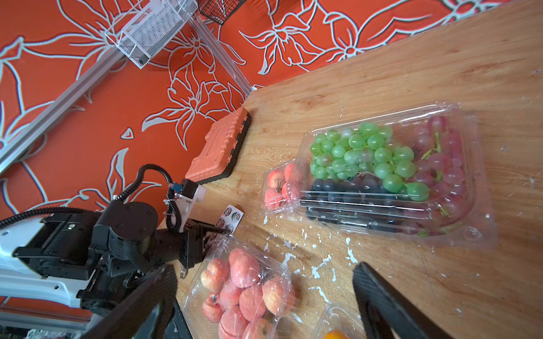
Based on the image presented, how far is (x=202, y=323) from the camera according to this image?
0.285m

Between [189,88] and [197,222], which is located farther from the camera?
[189,88]

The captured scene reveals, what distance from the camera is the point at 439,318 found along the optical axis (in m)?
0.179

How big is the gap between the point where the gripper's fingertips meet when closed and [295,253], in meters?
0.231

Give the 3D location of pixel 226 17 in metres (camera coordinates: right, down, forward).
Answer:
(-0.126, -0.451, 0.621)

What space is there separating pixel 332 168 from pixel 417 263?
0.450 ft

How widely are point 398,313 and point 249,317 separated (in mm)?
232

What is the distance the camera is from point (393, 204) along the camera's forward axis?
213mm

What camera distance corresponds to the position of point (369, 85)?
42.1 cm

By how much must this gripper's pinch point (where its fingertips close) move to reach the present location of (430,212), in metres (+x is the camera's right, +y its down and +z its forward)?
(0.169, -0.006, 0.100)

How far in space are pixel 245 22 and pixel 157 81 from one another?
381 mm

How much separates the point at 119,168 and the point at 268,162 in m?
0.544

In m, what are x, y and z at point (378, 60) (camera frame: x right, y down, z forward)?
(0.267, -0.230, 0.447)

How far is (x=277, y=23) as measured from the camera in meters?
0.612

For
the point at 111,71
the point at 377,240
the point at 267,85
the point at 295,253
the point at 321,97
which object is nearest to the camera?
the point at 377,240

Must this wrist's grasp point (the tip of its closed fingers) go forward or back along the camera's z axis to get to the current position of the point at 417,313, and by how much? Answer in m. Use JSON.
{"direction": "back", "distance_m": 0.031}

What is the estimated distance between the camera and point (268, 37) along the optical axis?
66.8cm

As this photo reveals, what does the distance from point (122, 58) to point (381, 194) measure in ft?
2.743

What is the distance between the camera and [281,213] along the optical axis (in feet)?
1.216

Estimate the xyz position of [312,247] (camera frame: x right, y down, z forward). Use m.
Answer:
(0.072, 0.120, 0.296)

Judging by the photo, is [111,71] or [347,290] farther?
[111,71]

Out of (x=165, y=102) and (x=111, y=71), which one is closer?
(x=111, y=71)

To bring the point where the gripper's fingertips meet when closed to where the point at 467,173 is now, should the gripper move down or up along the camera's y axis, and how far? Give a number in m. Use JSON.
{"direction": "up", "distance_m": 0.043}

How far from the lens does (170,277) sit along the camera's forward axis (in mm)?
87

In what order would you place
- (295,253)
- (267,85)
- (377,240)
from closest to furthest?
(377,240) → (295,253) → (267,85)

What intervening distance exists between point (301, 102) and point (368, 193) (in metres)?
0.399

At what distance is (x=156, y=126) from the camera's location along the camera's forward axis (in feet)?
2.381
